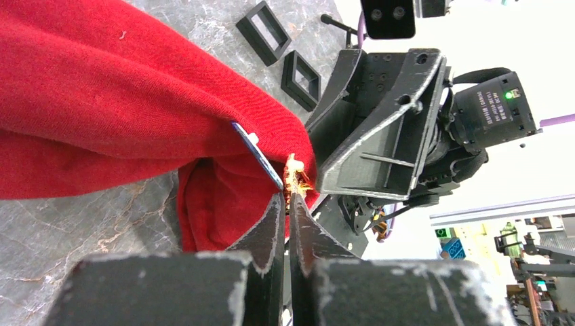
Q: Looking at this photo, what's the depth of the point at [359, 132], in cm? Just the number.
A: 17.0
Q: Can you tell me which is farther away, the point at [108, 145] or the point at [554, 89]?
A: point at [554, 89]
Q: The point at [205, 153] nearer to the lens than the point at [391, 146]? (Y/N)
A: Y.
Q: How far from the camera would you say the point at [186, 224] is, in cm? Just the number.
A: 24.4
Q: How far do you reckon the point at [391, 146] is from the point at [186, 224], in cm? Just the number.
A: 17.3
Q: What depth does the camera see the point at [308, 170] at, in cm? Just the number.
A: 15.9
Q: From the point at [108, 145], how far is the point at [554, 89], in cm? Just the number.
A: 76.6
